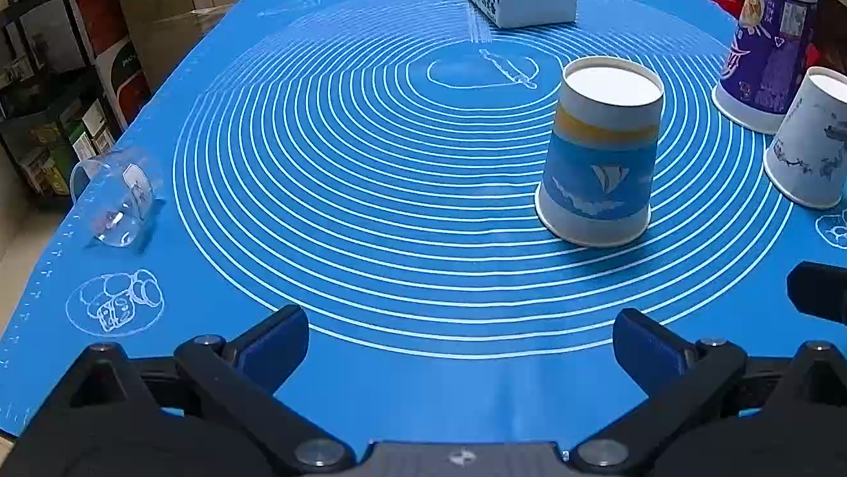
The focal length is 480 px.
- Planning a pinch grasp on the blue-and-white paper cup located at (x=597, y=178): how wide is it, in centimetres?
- 5.5 centimetres
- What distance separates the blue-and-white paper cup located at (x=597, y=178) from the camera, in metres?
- I'd say 0.235 metres.
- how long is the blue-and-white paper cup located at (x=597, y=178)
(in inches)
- Maybe 4.0 inches.
